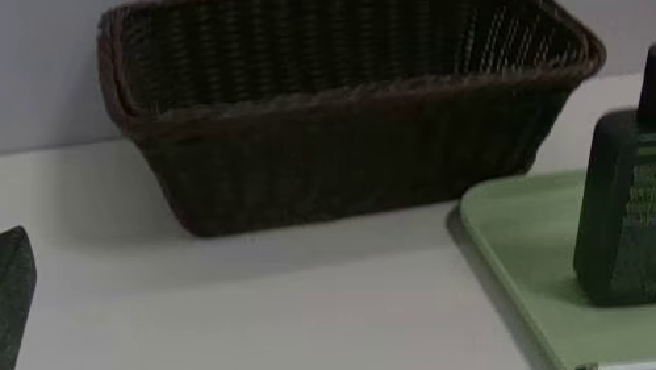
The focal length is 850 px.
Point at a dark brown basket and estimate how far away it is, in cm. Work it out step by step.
Location: (330, 98)
Opposite edges: (119, 126), (603, 56)
Span in the image = √((603 - 119)² + (126 - 56)²) = 489 px
True span ≈ 27.9 cm
Depth = focal length · true span / span in the image = 850 · 27.9 / 489 = 48.5 cm
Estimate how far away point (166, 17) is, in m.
0.597
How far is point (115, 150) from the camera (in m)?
0.649
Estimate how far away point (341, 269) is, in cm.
50.2
